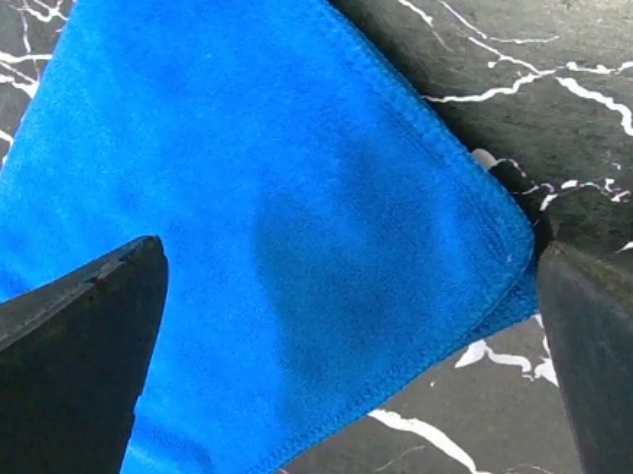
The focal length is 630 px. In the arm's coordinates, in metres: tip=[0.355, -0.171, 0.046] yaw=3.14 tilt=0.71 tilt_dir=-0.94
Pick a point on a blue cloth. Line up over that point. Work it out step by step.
Blue cloth: at (229, 133)
Spot straight below the gripper: (380, 226)
Error right in the picture ≈ -0.048 m
Error up in the picture ≈ 0.019 m
Picture right, in the arm's axes = (cos(yaw), sin(yaw)) = (cos(3.14), sin(3.14)) = (-1.000, 0.002)
Picture up, in the arm's axes = (-sin(yaw), cos(yaw)) = (-0.002, -1.000)
Move = error right × picture right + error up × picture up = -0.048 × (-1.000, 0.002) + 0.019 × (-0.002, -1.000) = (0.048, -0.019) m
New position = tip + move = (0.355, -0.171) + (0.048, -0.019) = (0.403, -0.190) m
Length of the move = √(0.048² + (-0.019)²) = 0.052 m
Lined up to begin with (within 0.02 m)? 0.052 ≥ 0.02, so no
